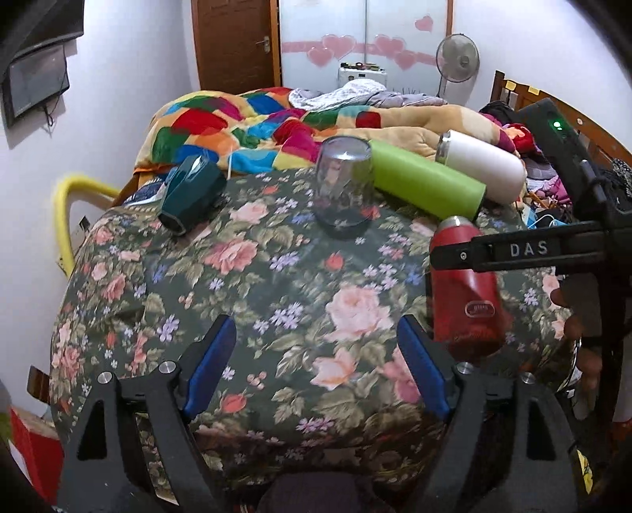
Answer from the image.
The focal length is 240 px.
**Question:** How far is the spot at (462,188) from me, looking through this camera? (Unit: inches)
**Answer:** 9.0 inches

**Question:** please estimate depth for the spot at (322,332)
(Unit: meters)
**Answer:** 0.193 meters

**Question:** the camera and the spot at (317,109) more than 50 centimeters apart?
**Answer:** yes

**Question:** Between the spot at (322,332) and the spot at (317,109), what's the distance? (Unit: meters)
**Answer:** 0.854 meters

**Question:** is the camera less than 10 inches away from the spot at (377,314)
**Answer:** yes

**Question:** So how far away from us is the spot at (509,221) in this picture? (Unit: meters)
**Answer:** 0.278 meters

